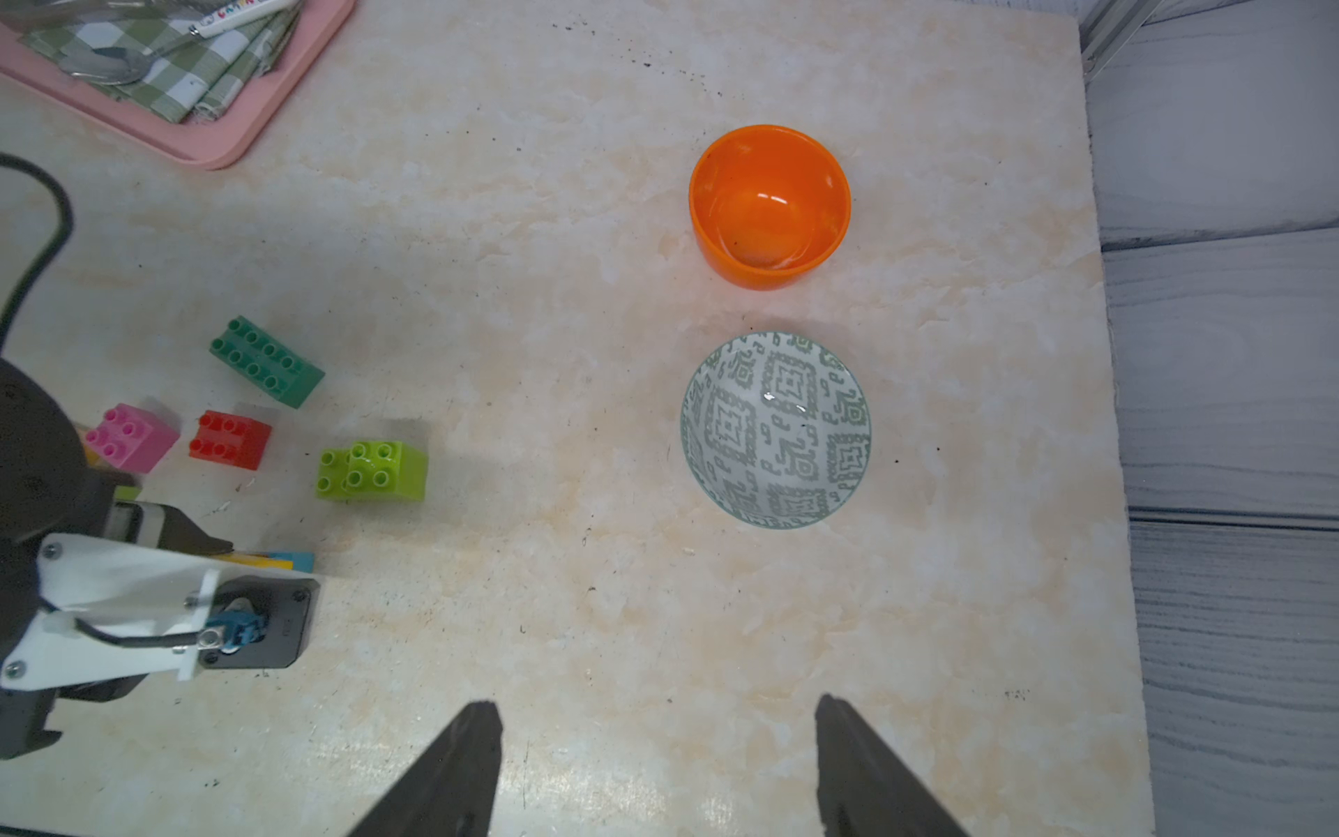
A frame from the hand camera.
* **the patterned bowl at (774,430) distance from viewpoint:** 0.325 meters
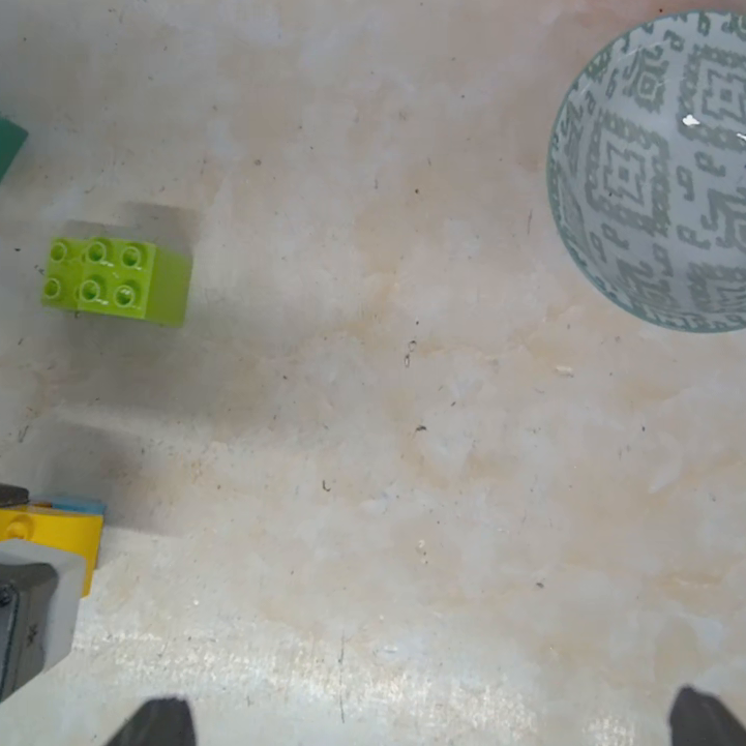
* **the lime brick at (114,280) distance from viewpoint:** 0.308 meters
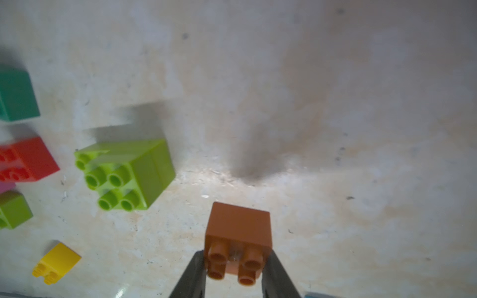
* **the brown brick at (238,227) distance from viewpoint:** 0.084 meters
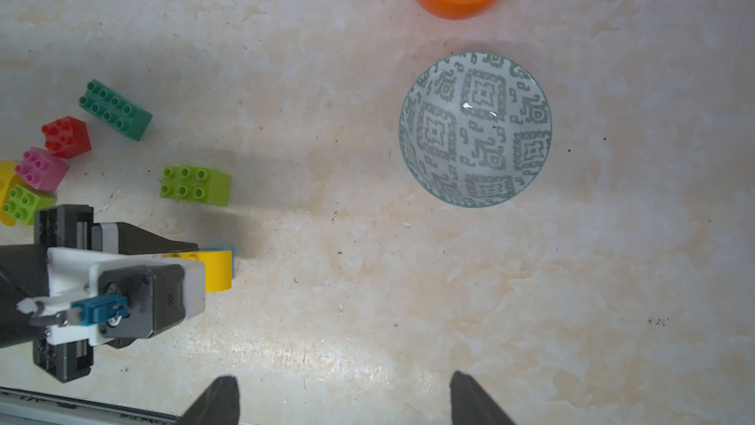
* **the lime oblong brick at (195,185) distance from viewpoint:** 0.291 meters
